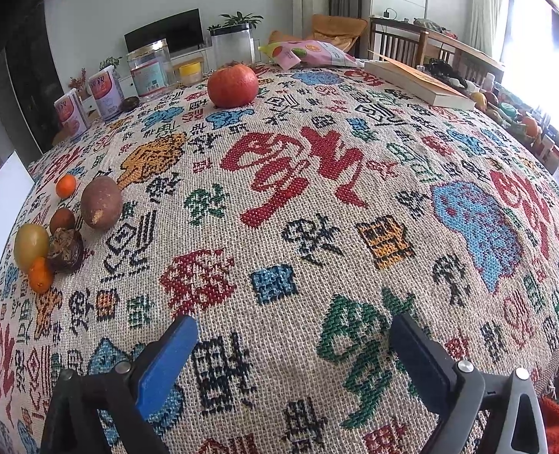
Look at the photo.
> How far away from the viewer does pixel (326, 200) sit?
161mm.
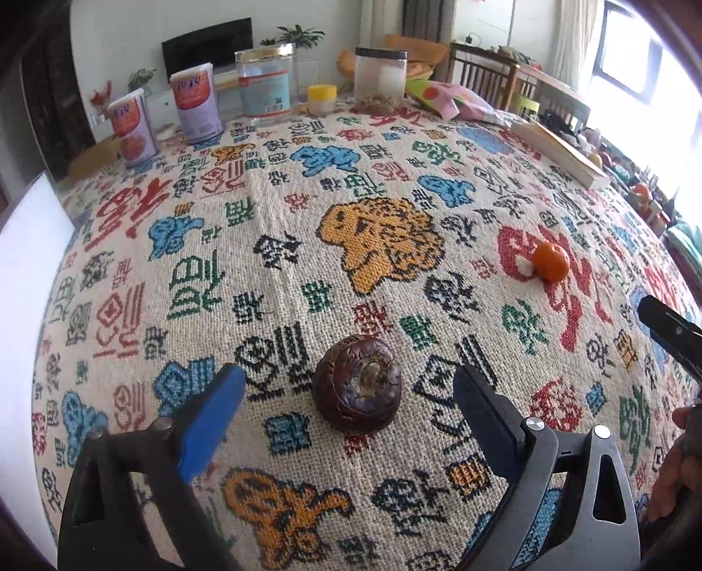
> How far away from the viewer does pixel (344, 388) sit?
106mm.
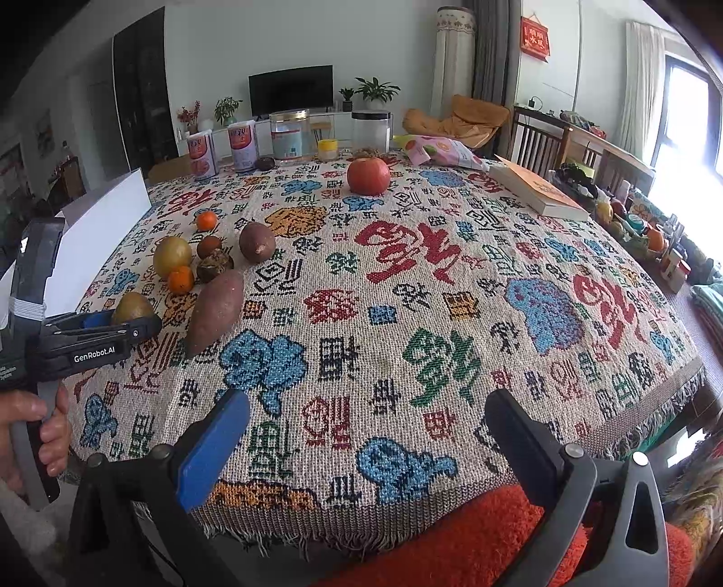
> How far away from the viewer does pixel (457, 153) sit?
525mm.
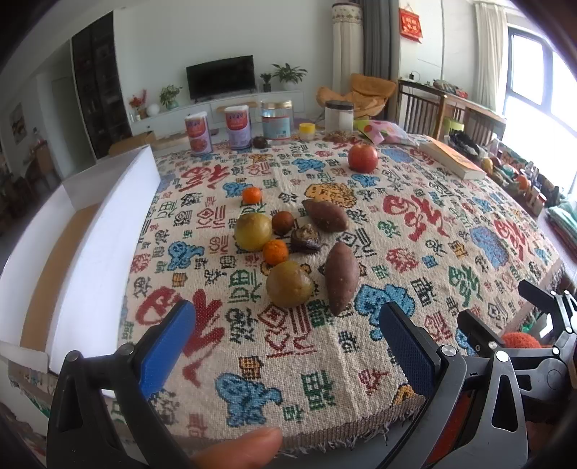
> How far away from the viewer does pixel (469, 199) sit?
380mm.
